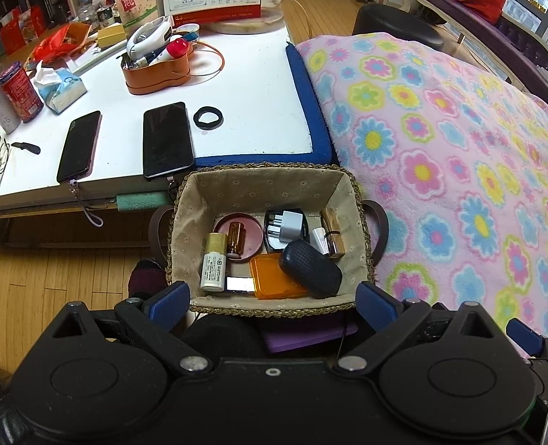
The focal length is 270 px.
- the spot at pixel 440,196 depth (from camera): 27.5 centimetres
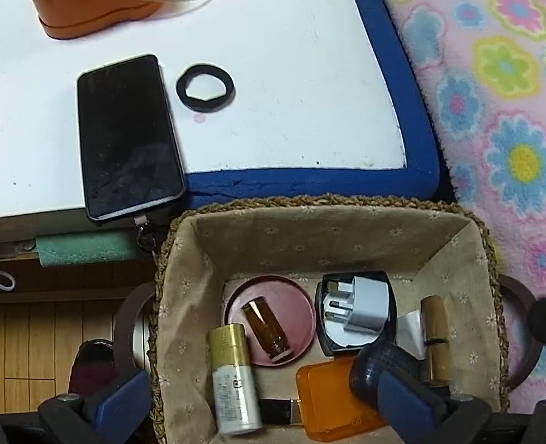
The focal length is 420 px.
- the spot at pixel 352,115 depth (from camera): 34.9 centimetres
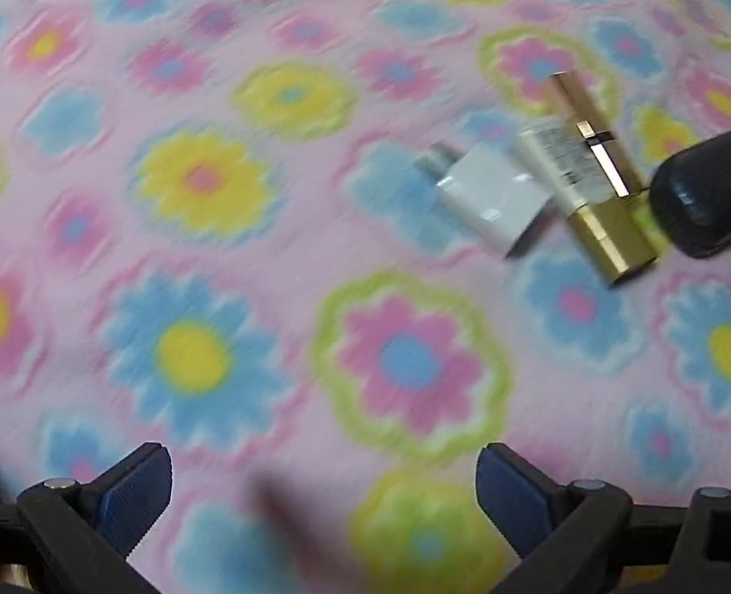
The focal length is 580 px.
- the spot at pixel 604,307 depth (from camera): 22.8 centimetres
